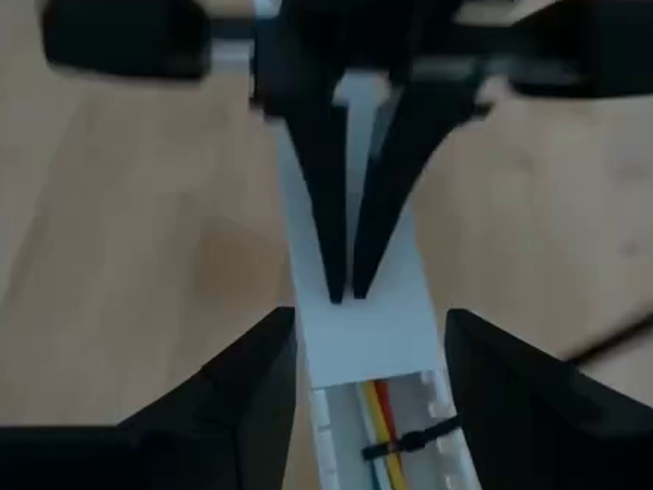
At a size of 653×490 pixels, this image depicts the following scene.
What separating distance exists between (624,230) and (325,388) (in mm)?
191

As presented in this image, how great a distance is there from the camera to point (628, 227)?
0.259 m

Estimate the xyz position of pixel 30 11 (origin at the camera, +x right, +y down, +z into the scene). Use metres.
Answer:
(-0.184, -0.145, 0.295)

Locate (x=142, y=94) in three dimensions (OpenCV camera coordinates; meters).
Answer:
(-0.105, -0.087, 0.275)

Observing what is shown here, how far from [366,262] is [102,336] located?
130 millimetres

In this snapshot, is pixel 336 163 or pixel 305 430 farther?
pixel 305 430

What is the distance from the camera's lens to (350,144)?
0.586ft

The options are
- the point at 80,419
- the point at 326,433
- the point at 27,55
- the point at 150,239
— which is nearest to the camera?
the point at 326,433

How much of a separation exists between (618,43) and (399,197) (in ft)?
0.248

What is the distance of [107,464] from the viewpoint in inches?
1.39

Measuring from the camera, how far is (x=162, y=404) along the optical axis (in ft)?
0.209

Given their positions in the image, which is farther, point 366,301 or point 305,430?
point 305,430

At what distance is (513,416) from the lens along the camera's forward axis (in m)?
0.074

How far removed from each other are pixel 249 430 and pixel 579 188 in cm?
25.8

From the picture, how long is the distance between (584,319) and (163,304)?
203mm

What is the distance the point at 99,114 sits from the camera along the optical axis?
267mm

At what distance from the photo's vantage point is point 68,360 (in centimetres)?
21.3

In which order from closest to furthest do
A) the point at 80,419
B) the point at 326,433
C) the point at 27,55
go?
the point at 326,433 < the point at 80,419 < the point at 27,55

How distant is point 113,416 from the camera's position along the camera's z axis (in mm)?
205

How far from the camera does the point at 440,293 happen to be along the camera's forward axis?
237mm

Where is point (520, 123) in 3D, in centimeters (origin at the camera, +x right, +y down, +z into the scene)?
(11.3, -7.1, 28.3)

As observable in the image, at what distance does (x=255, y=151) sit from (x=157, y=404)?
213 mm

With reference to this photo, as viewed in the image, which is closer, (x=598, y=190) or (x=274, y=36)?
(x=274, y=36)
